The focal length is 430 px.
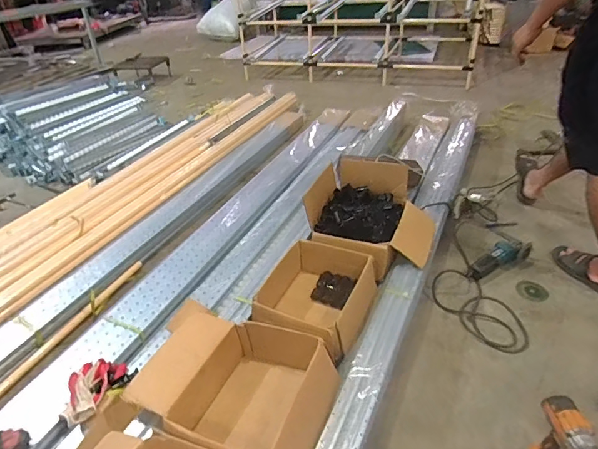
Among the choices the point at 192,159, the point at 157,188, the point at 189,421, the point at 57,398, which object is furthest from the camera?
the point at 192,159

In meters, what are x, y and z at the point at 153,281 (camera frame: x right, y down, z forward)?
(-0.522, 0.203, 1.506)

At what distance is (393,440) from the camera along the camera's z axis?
108.4cm

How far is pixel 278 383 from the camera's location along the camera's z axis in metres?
1.105

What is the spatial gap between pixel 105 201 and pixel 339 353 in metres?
1.259

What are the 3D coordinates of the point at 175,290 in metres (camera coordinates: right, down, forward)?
(-0.430, 0.229, 1.462)

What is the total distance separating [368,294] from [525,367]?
0.487 metres

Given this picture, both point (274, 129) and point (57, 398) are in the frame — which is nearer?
point (57, 398)

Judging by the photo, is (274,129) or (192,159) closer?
(192,159)

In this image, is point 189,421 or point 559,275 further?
point 559,275

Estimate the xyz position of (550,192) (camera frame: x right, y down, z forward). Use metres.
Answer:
(1.119, -0.144, 1.938)

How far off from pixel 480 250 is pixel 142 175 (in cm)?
155.3

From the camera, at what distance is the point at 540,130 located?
2.505 m

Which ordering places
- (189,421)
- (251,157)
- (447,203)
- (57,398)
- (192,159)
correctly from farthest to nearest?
(251,157) > (192,159) > (447,203) > (57,398) > (189,421)

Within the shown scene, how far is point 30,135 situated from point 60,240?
1.178 meters

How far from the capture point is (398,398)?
117.3 centimetres

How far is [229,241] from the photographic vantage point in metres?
1.688

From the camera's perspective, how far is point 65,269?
152.7 centimetres

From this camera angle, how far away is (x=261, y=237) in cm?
168.7

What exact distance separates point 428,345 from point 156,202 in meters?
1.275

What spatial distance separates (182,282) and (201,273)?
0.259 feet

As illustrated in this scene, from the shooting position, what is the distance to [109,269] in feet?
5.196

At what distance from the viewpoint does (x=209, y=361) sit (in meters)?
1.065
